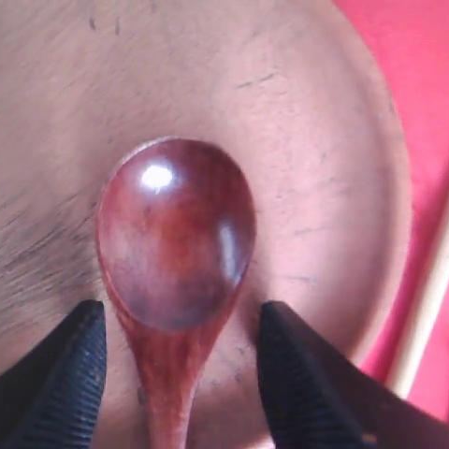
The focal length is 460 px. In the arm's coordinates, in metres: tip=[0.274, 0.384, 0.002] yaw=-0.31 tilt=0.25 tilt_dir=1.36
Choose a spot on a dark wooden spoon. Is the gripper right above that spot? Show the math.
Dark wooden spoon: pixel (175, 235)
Where the gripper would land: (186, 335)
Offset right in the image: about -0.003 m
Offset up in the image: about 0.027 m
Image right, in the arm's axes = (cos(yaw), sin(yaw)) = (cos(-0.31), sin(-0.31)) = (0.952, -0.305)
Image up, in the arm's axes = (-sin(yaw), cos(yaw)) = (0.305, 0.952)
Move = offset right * image right + offset up * image up = -0.003 * (0.952, -0.305) + 0.027 * (0.305, 0.952) = (0.005, 0.027) m
Goal = tip + move = (0.274, 0.384) + (0.005, 0.027) = (0.279, 0.411) m
Distance to move = sqrt(0.005^2 + 0.027^2) = 0.027 m
Lined up (within 0.02 m)? 0.027 >= 0.02, so no
